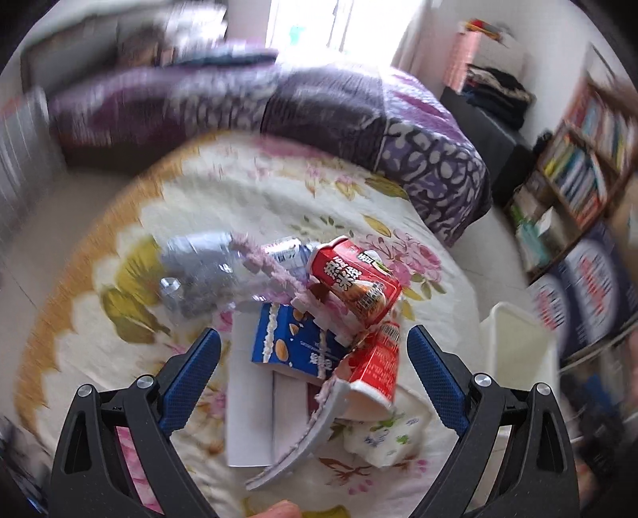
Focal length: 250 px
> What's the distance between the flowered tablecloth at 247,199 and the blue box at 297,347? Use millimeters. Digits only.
235
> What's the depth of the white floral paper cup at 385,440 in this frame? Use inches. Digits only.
6.7
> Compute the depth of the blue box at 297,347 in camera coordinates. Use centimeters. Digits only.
19.3
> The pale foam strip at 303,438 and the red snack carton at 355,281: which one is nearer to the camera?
pale foam strip
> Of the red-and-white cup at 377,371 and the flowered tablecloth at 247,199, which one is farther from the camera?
flowered tablecloth
